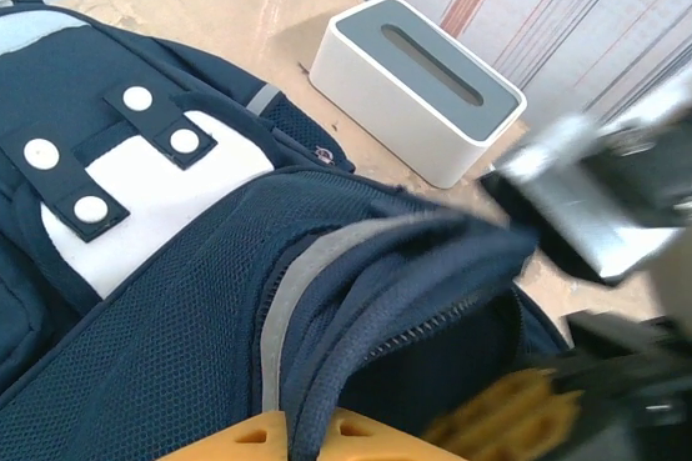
Q1. Width across the box seen at 414,88, please. (Unit: mm) Digits only.
A1. 179

